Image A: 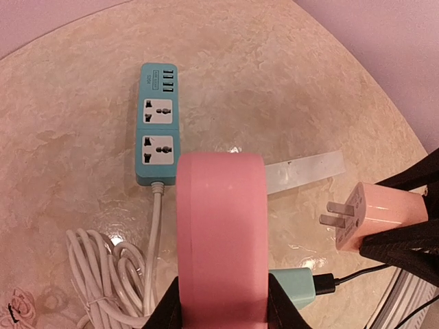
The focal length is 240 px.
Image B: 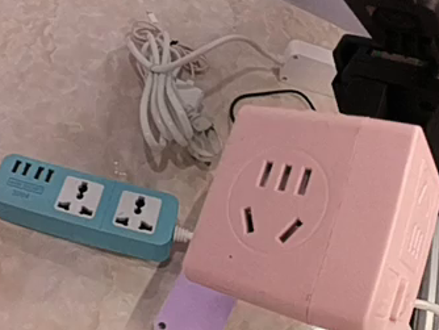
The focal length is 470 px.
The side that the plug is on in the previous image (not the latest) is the right.
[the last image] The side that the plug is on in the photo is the right.
